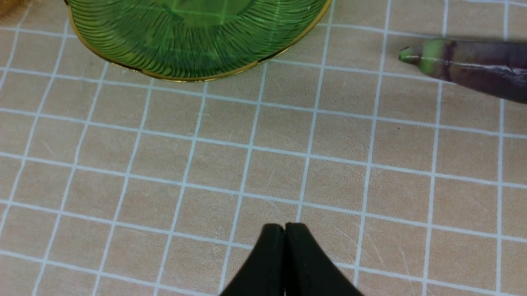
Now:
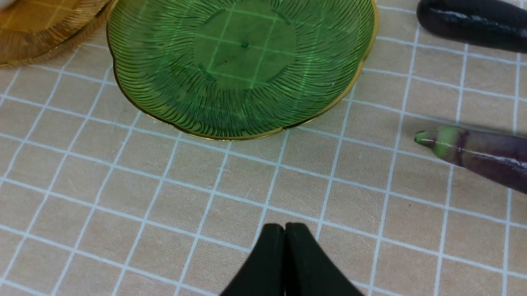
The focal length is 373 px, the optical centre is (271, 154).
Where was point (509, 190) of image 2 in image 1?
[501, 101]
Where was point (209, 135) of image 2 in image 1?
[181, 77]
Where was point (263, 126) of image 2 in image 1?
[238, 62]
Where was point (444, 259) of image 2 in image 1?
[436, 178]
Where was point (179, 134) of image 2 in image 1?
[151, 81]
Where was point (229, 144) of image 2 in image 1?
[205, 86]
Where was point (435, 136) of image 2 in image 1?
[420, 51]
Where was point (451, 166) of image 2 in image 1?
[440, 82]
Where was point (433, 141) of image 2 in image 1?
[418, 57]
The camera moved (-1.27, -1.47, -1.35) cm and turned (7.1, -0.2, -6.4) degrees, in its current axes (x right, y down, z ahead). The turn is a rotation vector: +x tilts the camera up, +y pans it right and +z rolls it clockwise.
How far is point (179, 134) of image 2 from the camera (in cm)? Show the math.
In image 1: (151, 81)
Lens distortion: small
Corrected for the turn = (151, 81) rotated by (-7.1, 0.2, 6.4) degrees = (161, 116)
Parallax in x = 161 − 179 = -18 px
Pixels from centre = 161 − 271 = -110 px
Depth = (focal length × move right − pixels from centre × move ahead) / parallax = (373 × (-1.27) − (-110) × (-1.35)) / (-18) = (-473.71 − 148.5) / (-18) = -622.21 / (-18) = 34.6 cm
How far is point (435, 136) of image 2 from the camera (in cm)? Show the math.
In image 1: (420, 51)
Lens distortion: small
Corrected for the turn = (420, 51) rotated by (-7.1, 0.2, 6.4) degrees = (426, 116)
Parallax in y = 116 − 136 = -20 px
Pixels from centre = 116 − 154 = -38 px
Depth = (focal length × move down − pixels from centre × move ahead) / parallax = (373 × (-1.47) − (-38) × (-1.35)) / (-20) = (-548.31 − 51.3) / (-20) = -599.61 / (-20) = 30.0 cm
